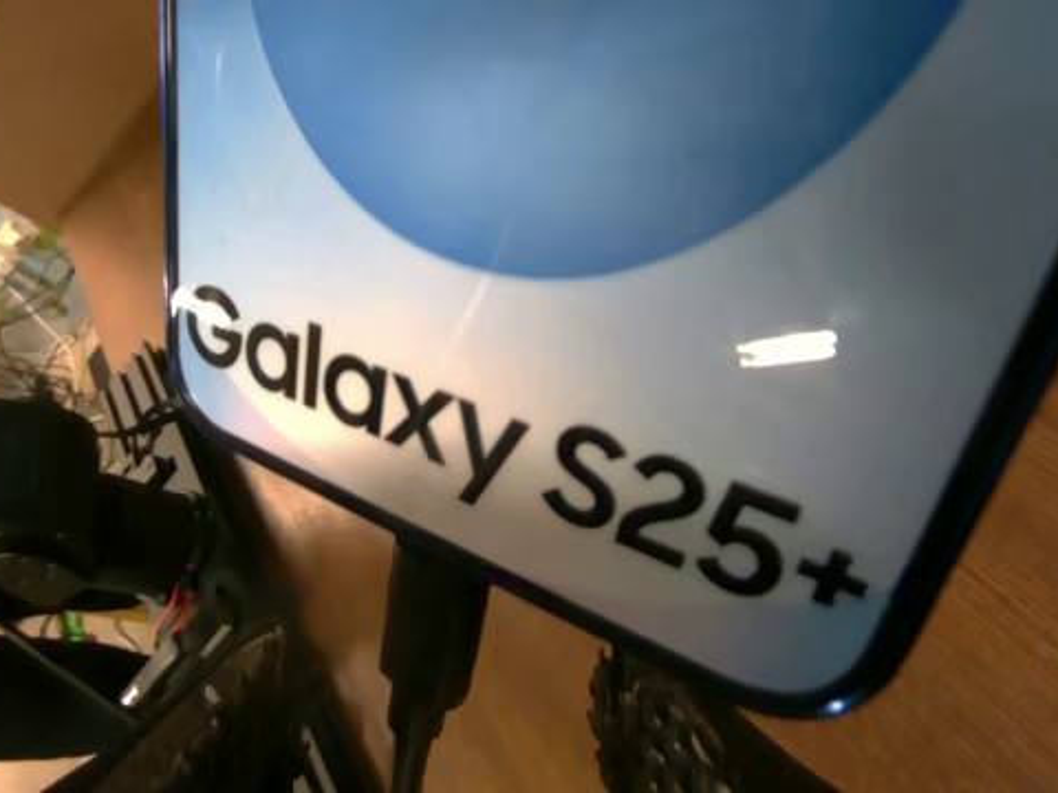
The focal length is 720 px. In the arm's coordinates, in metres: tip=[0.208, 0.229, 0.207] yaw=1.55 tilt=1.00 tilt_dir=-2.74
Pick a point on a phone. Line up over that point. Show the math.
Phone: at (635, 265)
Where the gripper would land: (774, 708)
Gap right in the image ≈ 0.042 m, after correcting for the viewing angle (in raw pixels, the point is left of the landing spot)
Gap up in the image ≈ 0.021 m
Image right, in the arm's axes = (cos(yaw), sin(yaw)) = (cos(1.55), sin(1.55)) = (0.021, 1.000)
Image up, in the arm's axes = (-sin(yaw), cos(yaw)) = (-1.000, 0.021)
Move = gap right × image right + gap up × image up = 0.042 × (0.021, 1.000) + 0.021 × (-1.000, 0.021) = (-0.020, 0.042) m
Goal = tip + move = (0.208, 0.229) + (-0.020, 0.042) = (0.188, 0.271) m
Length of the move = √((-0.020)² + 0.042²) = 0.047 m
Already lined up (within 0.02 m)? 0.047 ≥ 0.02, so no
